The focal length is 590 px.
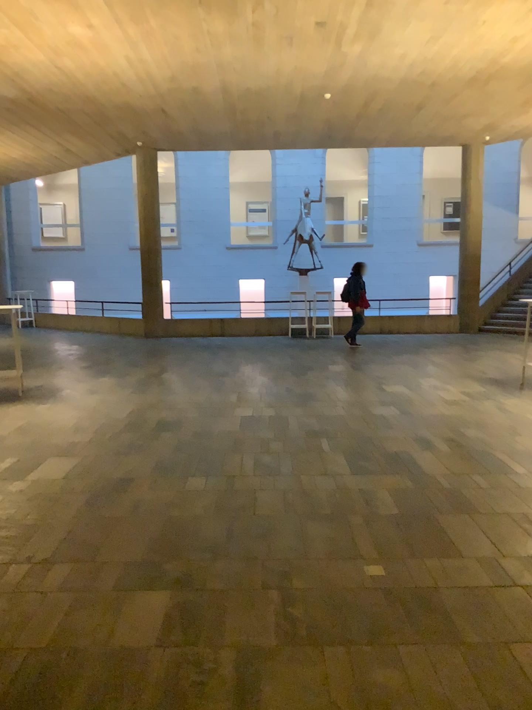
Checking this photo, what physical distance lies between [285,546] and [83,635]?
3.98ft

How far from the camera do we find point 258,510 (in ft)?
12.7

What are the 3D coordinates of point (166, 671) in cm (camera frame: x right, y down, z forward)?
(-39, 127, 230)

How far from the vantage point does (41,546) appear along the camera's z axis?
133 inches

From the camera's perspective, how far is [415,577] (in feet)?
9.80

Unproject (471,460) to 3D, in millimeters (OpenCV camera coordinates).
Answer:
(1690, 927, 4816)

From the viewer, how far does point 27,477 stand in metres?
4.54

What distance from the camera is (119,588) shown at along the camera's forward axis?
2.90 meters

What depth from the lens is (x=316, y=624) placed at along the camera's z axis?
259 centimetres

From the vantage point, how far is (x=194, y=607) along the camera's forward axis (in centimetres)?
272

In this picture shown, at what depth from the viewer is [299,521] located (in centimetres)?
367

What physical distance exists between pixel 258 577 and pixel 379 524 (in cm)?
97

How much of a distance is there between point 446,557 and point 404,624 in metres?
0.70

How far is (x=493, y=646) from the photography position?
2.43m

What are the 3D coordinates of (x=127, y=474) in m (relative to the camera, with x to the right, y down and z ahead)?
(-1.07, 0.99, 4.56)
